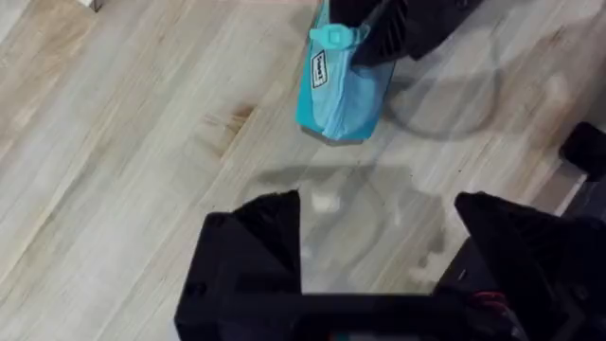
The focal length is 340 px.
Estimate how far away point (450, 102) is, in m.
0.399
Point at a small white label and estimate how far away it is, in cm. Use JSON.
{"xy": [318, 61], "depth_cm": 30.0}
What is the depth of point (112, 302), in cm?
41.0
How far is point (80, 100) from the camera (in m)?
0.426
